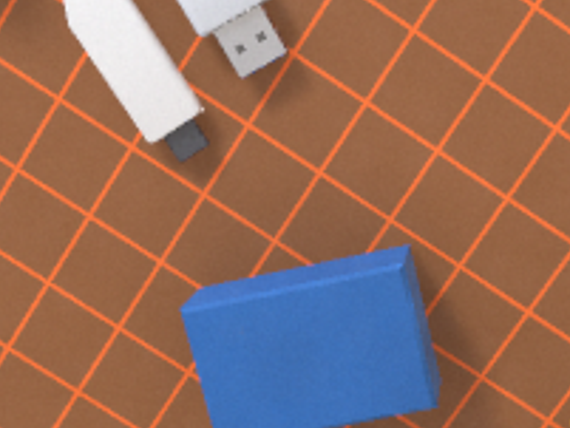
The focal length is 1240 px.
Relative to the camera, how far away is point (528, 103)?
0.274 m

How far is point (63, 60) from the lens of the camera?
0.290m

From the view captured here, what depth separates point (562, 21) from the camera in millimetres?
270

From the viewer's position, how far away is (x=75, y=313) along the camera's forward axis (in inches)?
11.82

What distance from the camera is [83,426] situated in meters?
0.305

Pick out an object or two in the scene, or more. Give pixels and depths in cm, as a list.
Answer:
- block [313, 347]: 27.0 cm
